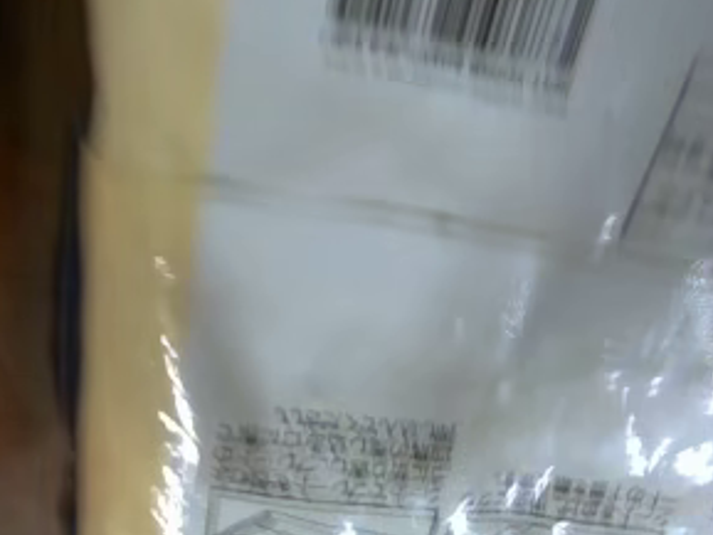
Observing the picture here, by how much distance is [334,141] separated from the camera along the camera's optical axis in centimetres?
11.4

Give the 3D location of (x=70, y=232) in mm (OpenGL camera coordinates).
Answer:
(-46, 5, -127)

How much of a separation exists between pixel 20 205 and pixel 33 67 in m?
0.022

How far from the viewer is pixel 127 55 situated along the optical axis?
0.108 m

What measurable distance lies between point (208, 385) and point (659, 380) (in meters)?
0.073

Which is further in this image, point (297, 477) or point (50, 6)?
point (297, 477)

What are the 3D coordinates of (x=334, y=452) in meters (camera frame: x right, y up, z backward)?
(-0.004, -0.031, -0.131)

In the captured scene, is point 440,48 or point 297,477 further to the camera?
point 297,477

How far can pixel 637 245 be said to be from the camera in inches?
4.85

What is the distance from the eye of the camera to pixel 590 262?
0.406 feet

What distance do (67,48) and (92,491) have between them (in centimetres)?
8.1

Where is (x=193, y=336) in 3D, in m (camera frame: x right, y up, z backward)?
(-0.025, -0.011, -0.122)

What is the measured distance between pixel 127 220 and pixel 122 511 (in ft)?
0.187

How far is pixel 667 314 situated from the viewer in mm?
128

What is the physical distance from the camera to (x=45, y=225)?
12.6 centimetres

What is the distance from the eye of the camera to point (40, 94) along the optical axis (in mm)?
117

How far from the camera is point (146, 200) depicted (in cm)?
11.6

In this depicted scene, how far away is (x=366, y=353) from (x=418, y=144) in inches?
1.31

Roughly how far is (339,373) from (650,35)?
0.213 ft

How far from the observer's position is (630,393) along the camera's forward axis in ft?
0.434
